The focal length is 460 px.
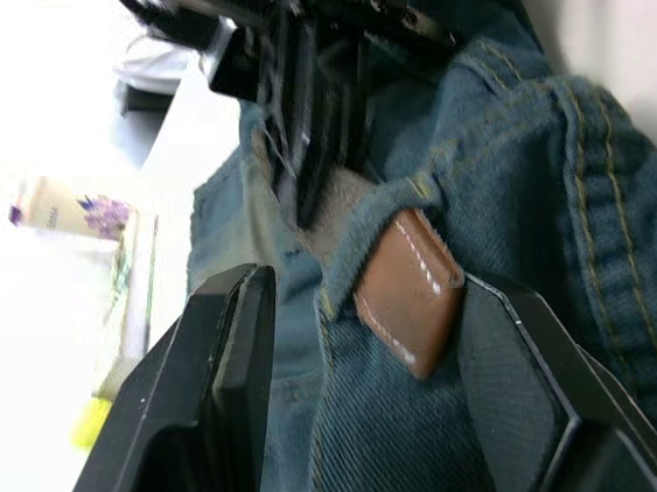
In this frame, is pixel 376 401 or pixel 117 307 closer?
pixel 376 401

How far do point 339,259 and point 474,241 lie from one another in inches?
1.44

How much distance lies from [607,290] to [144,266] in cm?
60.6

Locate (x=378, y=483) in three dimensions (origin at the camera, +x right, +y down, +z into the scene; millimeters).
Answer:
(10, 48, 91)

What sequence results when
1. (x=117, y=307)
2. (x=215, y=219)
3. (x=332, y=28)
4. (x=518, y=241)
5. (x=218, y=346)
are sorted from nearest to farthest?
(x=218, y=346)
(x=518, y=241)
(x=332, y=28)
(x=215, y=219)
(x=117, y=307)

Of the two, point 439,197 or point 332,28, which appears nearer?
point 439,197

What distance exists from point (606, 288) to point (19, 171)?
0.881 meters

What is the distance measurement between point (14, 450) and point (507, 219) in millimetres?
660

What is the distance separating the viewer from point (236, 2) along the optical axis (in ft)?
0.524

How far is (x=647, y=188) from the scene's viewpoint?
9.3 centimetres

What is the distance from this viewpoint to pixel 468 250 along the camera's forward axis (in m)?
0.099

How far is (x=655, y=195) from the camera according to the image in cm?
9.2

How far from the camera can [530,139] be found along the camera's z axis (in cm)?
9.7

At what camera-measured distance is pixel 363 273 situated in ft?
0.376

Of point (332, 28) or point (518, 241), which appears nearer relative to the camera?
point (518, 241)

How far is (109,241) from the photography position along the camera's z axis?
768 mm

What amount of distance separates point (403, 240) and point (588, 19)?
113 mm

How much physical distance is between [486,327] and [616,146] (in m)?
0.051

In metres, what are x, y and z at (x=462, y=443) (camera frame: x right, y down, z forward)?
(0.027, 0.040, 0.092)

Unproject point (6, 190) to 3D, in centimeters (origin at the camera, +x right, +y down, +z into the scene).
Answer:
(-51.3, -8.8, 72.5)

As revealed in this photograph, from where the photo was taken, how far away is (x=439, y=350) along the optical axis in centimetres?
9.3

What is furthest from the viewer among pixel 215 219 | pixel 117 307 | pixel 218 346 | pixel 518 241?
pixel 117 307

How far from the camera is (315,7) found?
14.7 centimetres
